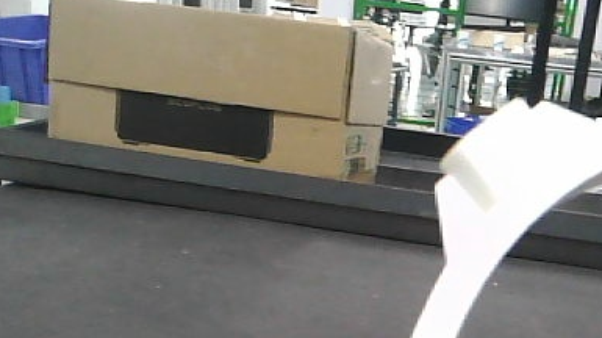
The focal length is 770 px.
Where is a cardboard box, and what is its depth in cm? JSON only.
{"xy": [230, 88], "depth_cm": 113.4}
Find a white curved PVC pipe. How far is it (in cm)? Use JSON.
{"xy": [532, 155], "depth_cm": 11.9}
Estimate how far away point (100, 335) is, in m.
0.774
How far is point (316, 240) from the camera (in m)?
1.091
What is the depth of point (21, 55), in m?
1.821
